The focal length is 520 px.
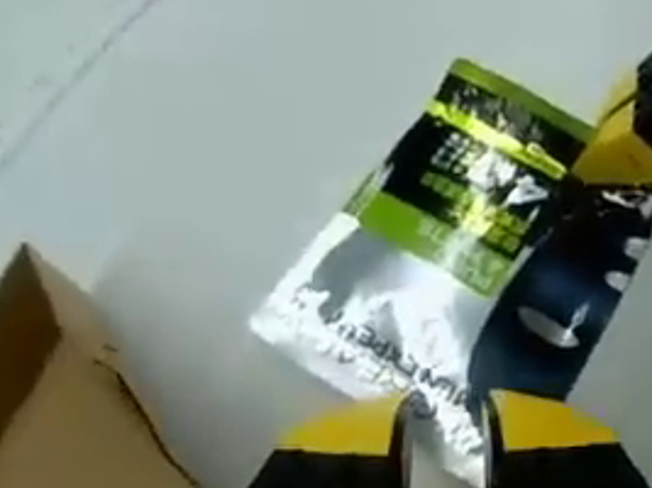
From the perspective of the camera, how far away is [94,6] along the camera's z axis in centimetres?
35.5

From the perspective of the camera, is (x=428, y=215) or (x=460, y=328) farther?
(x=428, y=215)

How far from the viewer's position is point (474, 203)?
0.209m

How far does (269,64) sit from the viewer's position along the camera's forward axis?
0.274m

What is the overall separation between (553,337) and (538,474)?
112 millimetres

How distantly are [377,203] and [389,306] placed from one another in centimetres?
4.6

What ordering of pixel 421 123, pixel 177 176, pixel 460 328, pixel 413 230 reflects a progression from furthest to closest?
1. pixel 177 176
2. pixel 421 123
3. pixel 413 230
4. pixel 460 328

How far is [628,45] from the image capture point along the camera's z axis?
222mm

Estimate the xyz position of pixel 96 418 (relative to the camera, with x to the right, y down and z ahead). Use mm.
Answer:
(-107, 80, 209)

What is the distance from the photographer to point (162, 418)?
209mm

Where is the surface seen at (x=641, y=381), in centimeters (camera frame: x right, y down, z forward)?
(11.5, 5.7, 16.4)

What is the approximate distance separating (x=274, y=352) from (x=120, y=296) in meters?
0.086

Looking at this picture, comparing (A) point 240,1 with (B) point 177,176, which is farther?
(A) point 240,1

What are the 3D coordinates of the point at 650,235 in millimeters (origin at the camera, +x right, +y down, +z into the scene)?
(133, 0, 184)

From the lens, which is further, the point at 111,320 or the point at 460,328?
the point at 111,320

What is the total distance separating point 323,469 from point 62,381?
18.6cm

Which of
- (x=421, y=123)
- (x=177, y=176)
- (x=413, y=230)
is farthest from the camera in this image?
(x=177, y=176)

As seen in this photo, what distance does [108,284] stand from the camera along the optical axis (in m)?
0.242

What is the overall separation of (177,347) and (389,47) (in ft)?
0.602

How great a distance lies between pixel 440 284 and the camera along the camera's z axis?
199 mm

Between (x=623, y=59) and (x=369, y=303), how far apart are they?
17.8 centimetres

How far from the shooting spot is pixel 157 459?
20.0 centimetres

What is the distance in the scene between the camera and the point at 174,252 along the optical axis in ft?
0.786
